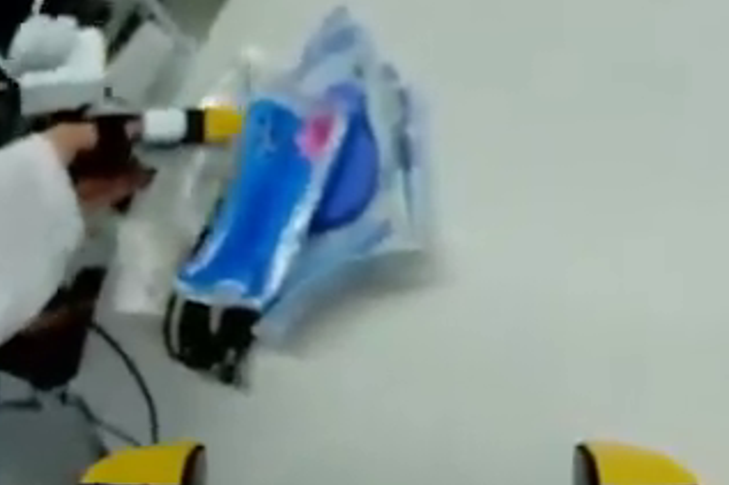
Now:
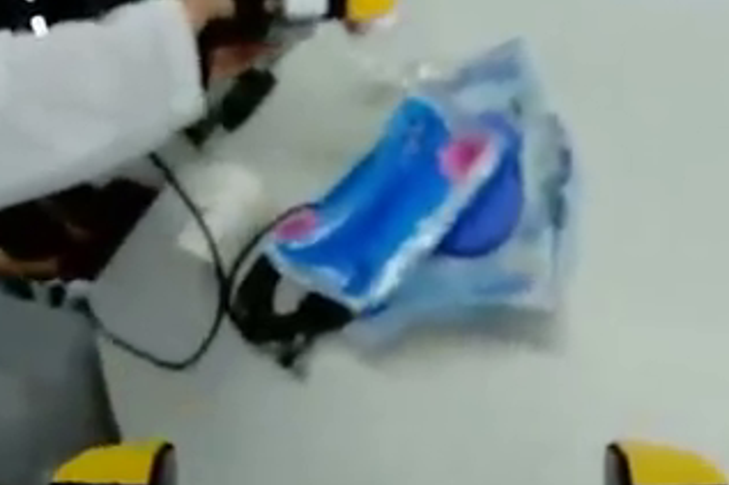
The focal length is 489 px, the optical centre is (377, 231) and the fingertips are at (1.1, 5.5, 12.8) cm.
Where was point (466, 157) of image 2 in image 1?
[321, 135]
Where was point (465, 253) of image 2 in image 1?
[339, 222]
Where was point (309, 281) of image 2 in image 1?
[214, 299]
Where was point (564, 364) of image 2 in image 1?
[449, 296]
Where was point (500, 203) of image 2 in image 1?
[357, 164]
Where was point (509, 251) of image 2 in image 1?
[375, 205]
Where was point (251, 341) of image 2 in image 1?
[200, 371]
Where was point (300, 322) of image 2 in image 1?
[228, 339]
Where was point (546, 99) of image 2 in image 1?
[379, 52]
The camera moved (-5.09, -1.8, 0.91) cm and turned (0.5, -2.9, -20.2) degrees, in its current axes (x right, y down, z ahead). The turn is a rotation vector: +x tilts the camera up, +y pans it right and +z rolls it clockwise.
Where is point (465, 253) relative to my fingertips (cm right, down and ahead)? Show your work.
In image 1: (339, 222)
Lens distortion: small
Corrected for the turn = (339, 222) rotated by (-0.5, 2.9, 20.2) degrees = (368, 218)
Shift in x = 368 - 465 = -97 px
Pixels from centre = 368 - 377 = -9 px
Depth = (focal length × move right - pixels from centre × move ahead) / shift = (489 × (-5.09) - (-9) × 0.91) / (-97) = (-2489.01 - (-8.19)) / (-97) = -2480.82 / (-97) = 25.6 cm
Right of the camera = (x - centre x) × depth / focal length = (465 - 377) × 25.6 / 489 = 4.6 cm
Down from the camera = (y - centre y) × depth / focal length = (253 - 231) × 25.6 / 489 = 1.2 cm
From the fingertips = (right, down, depth) - fingertips = (4.6, 1.2, 25.6) - (1.1, 5.5, 12.8) = (3.5, -4.3, 12.8) cm
Would closing now pinch that exact spot? no
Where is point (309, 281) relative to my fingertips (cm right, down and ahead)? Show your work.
In image 1: (214, 299)
Lens distortion: too large to triangulate
Estimated depth ≈ 25.1 cm
Right of the camera = (x - centre x) × depth / focal length = (309 - 377) × 25.1 / 489 = -3.5 cm
Down from the camera = (y - centre y) × depth / focal length = (281 - 231) × 25.1 / 489 = 2.6 cm
From the fingertips = (right, down, depth) - fingertips = (-3.5, 2.6, 25.1) - (1.1, 5.5, 12.8) = (-4.6, -2.9, 12.3) cm
Would closing now pinch that exact spot? no
